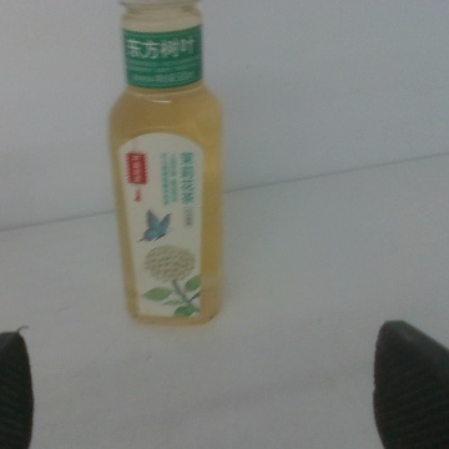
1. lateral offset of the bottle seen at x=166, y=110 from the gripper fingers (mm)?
It comes to 12 millimetres left.
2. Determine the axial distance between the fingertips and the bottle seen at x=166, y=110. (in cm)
Approx. 17.7 centimetres.
